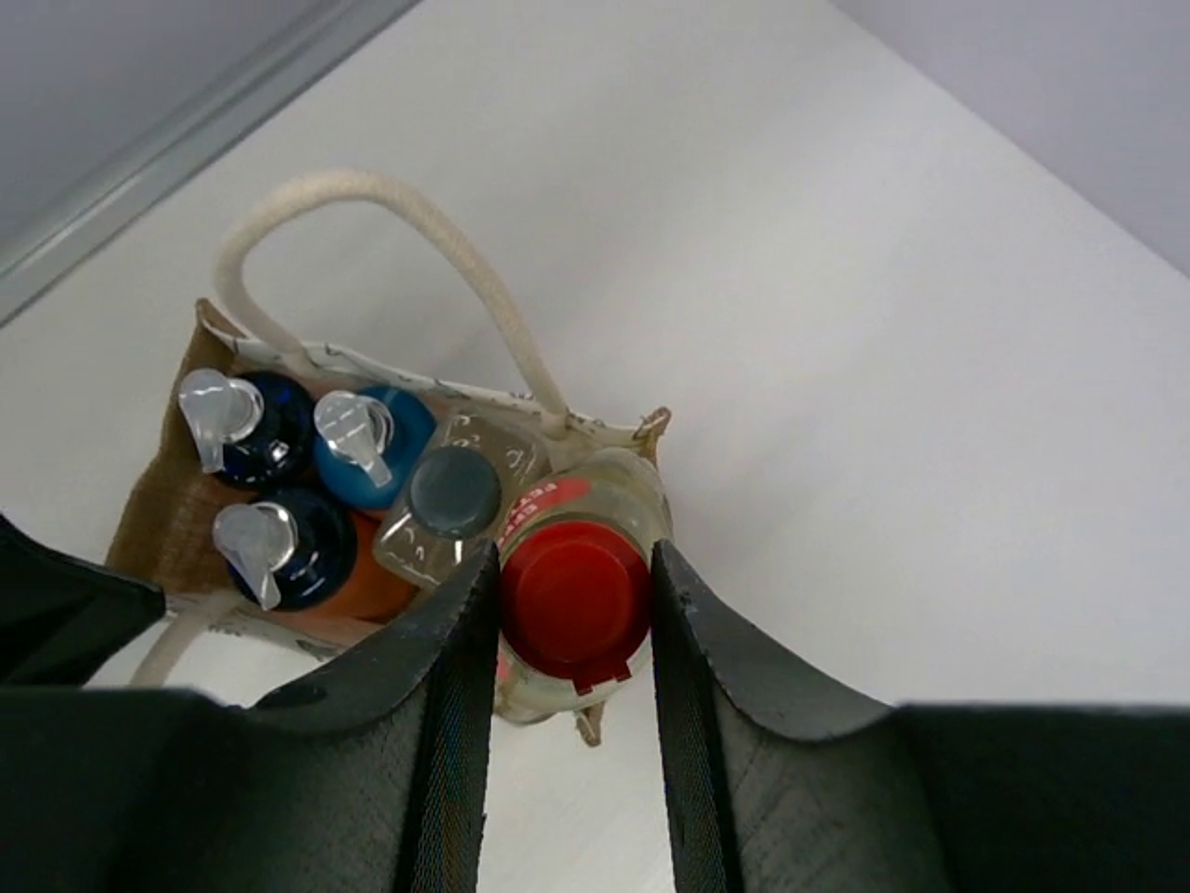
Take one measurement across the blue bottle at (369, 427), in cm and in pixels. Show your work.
Actual span ~ 5.2 cm
Edges: (333, 494), (391, 388)
Span in pixels = sqrt((391 - 333)**2 + (494 - 388)**2) = 121 px
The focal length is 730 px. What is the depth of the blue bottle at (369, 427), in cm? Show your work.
Distance from the camera = focal length * actual span / span in pixels = 730 * 5.2 / 121 = 31.4 cm
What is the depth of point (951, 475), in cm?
46.0
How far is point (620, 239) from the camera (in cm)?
49.7
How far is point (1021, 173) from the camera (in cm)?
51.4
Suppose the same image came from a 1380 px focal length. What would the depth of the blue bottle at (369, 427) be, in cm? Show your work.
Distance from the camera = focal length * actual span / span in pixels = 1380 * 5.2 / 121 = 59.3 cm
